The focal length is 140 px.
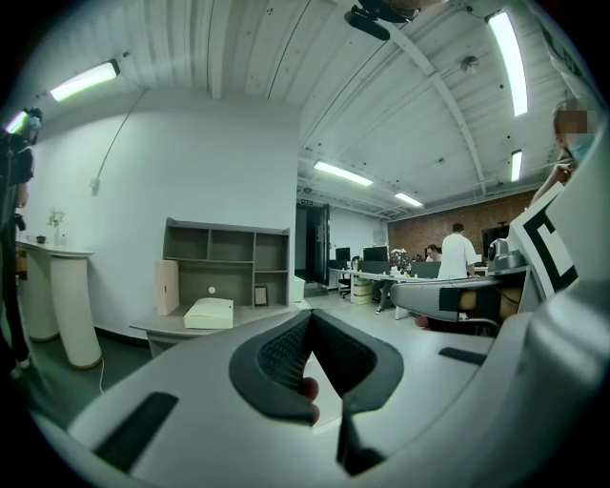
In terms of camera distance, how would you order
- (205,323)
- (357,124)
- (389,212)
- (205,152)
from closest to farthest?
(205,323), (205,152), (357,124), (389,212)

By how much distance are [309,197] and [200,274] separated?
3296 millimetres

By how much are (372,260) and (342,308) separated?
117.7cm

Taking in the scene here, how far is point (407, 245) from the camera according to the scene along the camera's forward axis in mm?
4642

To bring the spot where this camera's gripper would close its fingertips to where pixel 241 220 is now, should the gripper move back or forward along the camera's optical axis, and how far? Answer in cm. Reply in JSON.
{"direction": "forward", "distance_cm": 94.2}

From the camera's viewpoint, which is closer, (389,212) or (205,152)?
(205,152)

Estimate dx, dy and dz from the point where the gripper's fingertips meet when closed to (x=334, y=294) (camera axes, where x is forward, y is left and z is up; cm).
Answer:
(387.7, -77.9, -148.3)

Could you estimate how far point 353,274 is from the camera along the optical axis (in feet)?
10.693

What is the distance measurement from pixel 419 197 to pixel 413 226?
1.159 metres

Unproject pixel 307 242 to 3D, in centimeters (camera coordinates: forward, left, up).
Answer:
(442.0, -1.6, -4.6)

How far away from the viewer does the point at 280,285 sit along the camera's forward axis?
1.147 m

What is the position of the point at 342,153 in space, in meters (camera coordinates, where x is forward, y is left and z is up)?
(2.286, -0.632, 1.546)

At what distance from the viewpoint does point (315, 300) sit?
334.1cm

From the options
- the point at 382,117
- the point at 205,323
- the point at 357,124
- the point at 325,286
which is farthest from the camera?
the point at 325,286

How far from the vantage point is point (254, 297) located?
1.025 meters

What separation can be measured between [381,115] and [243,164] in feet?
5.945

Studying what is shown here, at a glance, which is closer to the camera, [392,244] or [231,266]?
[231,266]

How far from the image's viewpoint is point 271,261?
3.732 feet

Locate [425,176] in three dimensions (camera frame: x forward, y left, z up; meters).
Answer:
(2.600, -2.732, 1.484)

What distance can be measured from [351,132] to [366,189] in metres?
1.950

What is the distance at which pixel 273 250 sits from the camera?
1.151 meters

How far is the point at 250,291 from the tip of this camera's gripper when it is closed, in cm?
108.7

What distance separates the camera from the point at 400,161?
89.38 inches

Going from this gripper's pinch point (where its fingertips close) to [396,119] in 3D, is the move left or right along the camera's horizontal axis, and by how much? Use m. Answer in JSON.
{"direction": "right", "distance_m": 1.176}

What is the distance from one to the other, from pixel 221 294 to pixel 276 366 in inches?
44.68

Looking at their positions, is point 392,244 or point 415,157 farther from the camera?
point 392,244

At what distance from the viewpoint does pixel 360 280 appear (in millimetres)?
3108
